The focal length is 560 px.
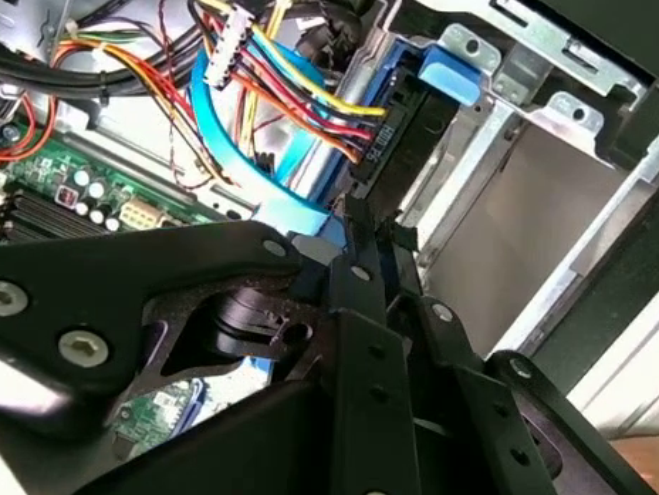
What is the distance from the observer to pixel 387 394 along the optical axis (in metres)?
0.083

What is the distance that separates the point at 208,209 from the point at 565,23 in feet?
0.773

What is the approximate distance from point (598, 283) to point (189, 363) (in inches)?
4.82

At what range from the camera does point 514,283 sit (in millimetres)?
234

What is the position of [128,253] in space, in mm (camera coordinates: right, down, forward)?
(-32, 1, 88)

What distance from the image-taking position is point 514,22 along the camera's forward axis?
14.5 cm

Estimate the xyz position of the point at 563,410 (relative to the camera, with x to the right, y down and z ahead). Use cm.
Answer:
(4.8, 3.3, 11.3)

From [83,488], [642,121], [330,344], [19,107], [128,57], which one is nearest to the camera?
[83,488]

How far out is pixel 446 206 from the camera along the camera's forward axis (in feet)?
0.582

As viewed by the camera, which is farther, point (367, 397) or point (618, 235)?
point (618, 235)

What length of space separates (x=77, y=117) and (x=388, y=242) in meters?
0.240

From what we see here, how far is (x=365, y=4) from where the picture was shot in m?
0.270

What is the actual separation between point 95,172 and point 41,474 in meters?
0.285

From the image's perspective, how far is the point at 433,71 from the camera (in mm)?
156

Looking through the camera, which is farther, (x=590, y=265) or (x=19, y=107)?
(x=19, y=107)

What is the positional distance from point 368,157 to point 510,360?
7.6 cm

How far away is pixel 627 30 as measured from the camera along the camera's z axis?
0.141m

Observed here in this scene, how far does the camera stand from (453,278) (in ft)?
1.010

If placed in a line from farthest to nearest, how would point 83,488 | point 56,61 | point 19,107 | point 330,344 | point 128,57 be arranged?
point 19,107
point 56,61
point 128,57
point 330,344
point 83,488

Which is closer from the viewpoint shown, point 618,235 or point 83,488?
point 83,488

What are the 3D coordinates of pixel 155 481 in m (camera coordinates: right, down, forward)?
(-0.020, 0.027, 0.063)

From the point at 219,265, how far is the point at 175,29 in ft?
0.813

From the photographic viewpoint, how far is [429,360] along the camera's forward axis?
0.356ft
